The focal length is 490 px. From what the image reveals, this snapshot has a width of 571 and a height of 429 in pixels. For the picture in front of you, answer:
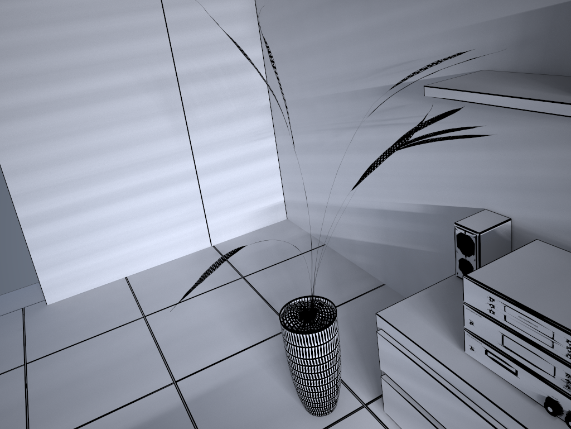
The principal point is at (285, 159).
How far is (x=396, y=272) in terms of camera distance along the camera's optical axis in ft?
8.44

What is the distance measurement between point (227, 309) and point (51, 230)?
3.79ft

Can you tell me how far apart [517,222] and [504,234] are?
0.21 feet

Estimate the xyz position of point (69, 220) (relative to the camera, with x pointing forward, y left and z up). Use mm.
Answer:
(2928, 1287, -364)

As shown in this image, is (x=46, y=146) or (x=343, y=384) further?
(x=46, y=146)

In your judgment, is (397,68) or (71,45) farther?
(71,45)

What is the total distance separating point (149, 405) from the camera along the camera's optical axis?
2.09 metres

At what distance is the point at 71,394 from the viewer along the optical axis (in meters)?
2.22

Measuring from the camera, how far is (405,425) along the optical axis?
5.70 feet

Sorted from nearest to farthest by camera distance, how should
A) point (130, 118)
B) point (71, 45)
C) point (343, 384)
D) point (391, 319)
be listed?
point (391, 319)
point (343, 384)
point (71, 45)
point (130, 118)

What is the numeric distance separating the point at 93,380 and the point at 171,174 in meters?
1.29

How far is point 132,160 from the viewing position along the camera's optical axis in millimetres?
3029

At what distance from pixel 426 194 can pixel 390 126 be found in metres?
0.36

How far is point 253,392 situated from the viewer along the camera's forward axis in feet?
6.83

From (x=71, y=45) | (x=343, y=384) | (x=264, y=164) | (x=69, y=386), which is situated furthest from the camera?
(x=264, y=164)

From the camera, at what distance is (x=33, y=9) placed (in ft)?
8.55

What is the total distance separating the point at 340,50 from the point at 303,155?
862mm

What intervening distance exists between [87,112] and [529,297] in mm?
2452

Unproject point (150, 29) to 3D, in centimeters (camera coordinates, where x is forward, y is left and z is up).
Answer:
(291, 80, 77)

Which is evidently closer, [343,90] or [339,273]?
[343,90]

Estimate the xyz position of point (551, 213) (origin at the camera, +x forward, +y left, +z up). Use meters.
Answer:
(1.66, -0.90, -0.18)

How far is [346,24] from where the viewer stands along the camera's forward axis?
2.39 metres

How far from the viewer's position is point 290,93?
309 cm
